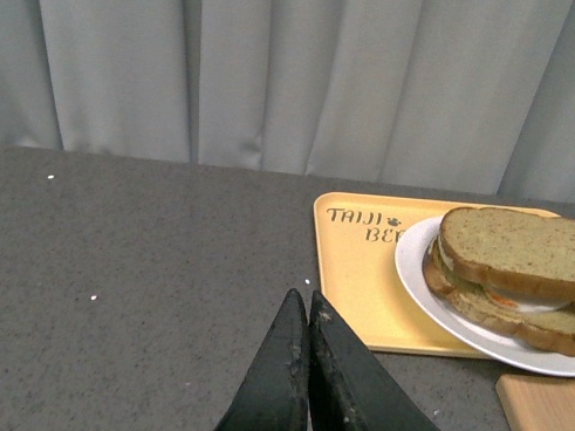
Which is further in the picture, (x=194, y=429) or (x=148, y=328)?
(x=148, y=328)

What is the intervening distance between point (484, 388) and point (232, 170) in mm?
384

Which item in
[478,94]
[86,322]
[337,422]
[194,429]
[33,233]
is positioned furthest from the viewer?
[478,94]

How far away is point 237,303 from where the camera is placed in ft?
1.396

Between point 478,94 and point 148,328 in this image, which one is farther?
point 478,94

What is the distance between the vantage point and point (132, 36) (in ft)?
1.694

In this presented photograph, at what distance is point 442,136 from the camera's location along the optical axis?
0.590 m

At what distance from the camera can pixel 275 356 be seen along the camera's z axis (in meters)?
0.076

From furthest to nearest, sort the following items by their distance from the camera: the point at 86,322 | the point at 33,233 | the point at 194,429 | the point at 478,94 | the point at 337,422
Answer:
the point at 478,94
the point at 33,233
the point at 86,322
the point at 194,429
the point at 337,422

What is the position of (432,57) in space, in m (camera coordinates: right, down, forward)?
(0.161, -0.175, 0.531)

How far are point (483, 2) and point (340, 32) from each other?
147 mm

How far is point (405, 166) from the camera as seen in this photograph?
619 mm

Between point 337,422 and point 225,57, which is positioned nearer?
point 337,422

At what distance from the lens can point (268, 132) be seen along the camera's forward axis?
1.953 feet

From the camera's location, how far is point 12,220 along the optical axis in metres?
0.483

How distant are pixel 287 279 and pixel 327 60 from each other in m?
0.255

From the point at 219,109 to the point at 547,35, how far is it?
368 millimetres

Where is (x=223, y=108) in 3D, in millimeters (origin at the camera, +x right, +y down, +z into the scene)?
(-79, -130, 566)

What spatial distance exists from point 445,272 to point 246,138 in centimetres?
29.7

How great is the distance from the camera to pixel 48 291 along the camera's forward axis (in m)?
0.409

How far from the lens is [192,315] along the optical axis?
407 millimetres

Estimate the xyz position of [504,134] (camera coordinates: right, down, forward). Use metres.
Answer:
(0.263, -0.099, 0.587)

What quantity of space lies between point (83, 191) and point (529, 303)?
0.477 metres
